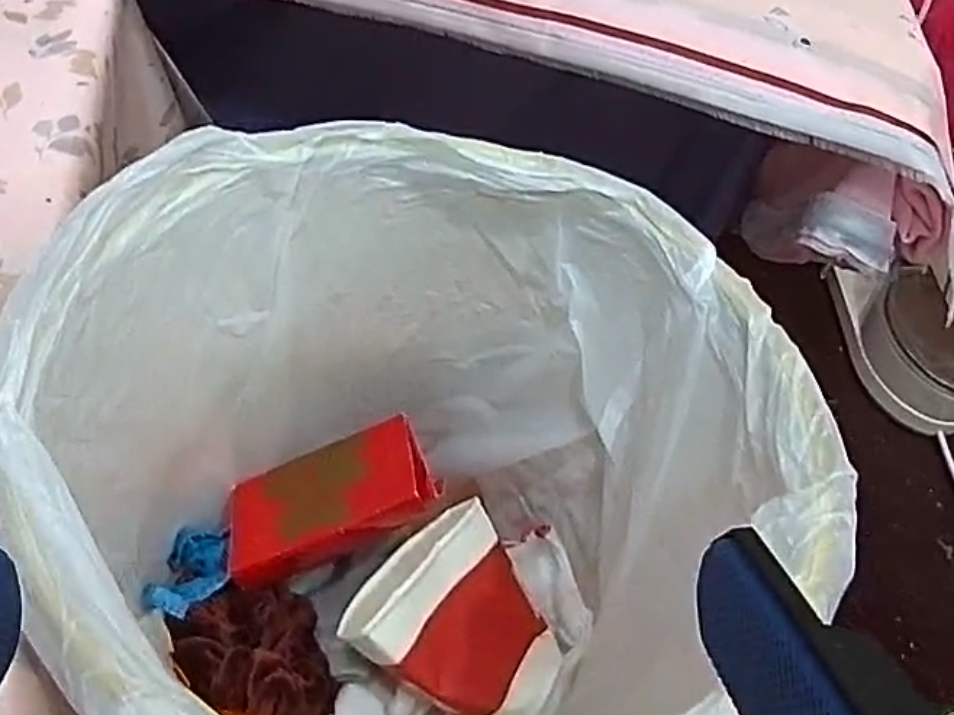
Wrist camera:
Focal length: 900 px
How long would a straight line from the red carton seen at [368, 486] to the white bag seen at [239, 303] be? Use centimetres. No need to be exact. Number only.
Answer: 10
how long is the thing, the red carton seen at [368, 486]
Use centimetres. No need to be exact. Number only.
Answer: 9
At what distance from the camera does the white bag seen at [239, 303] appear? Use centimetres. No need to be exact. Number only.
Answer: 35
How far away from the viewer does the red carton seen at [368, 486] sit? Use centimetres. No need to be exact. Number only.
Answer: 38
